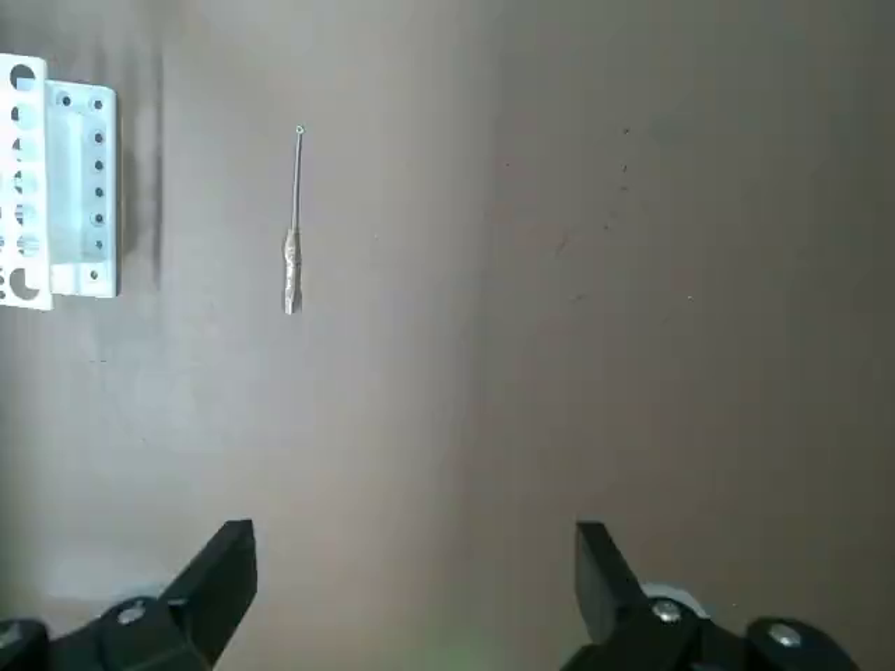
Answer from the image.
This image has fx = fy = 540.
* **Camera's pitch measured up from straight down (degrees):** 11
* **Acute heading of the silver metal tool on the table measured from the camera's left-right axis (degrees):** 87
